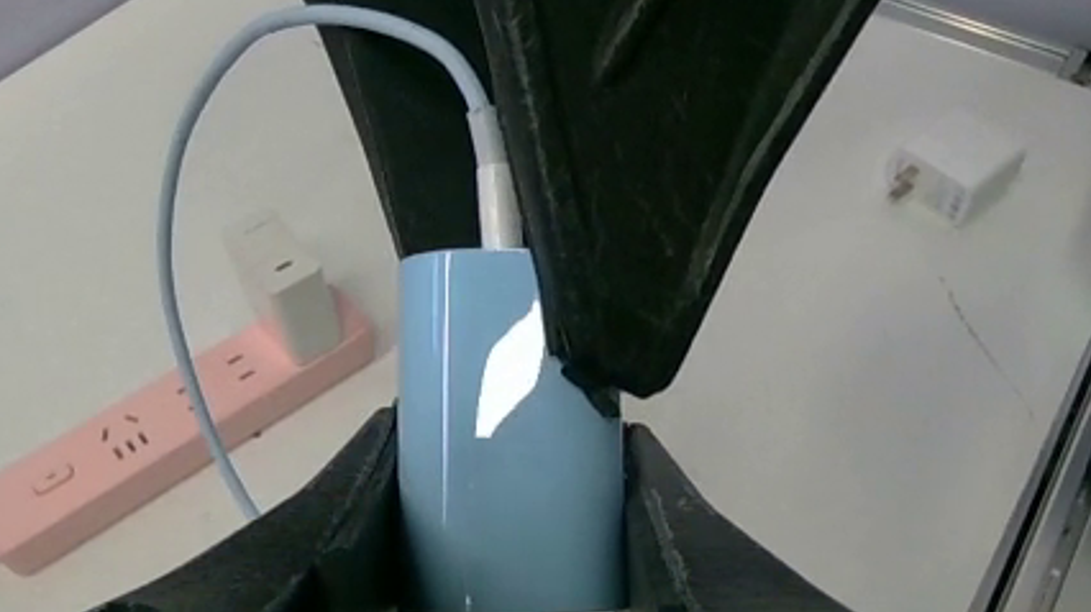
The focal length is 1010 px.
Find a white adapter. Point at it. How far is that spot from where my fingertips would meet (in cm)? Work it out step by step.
Where the fingertips would meet: at (525, 441), depth ≈ 14.9 cm
White adapter: at (953, 172), depth ≈ 57.5 cm
Forward = object depth - fingertip depth = 57.5 - 14.9 = 42.6 cm
Right of the fingertips ≈ 23.0 cm
Down from the fingertips ≈ -10.3 cm
Distance = sqrt(forward^2 + right^2 + down^2) = sqrt(42.6^2 + 23.0^2 + (-10.3)^2) = 49.5 cm
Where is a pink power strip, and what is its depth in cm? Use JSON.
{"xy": [111, 467], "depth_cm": 46.9}
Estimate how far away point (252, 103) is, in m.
0.68
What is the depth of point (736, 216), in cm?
11.7
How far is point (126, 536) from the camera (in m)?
0.48
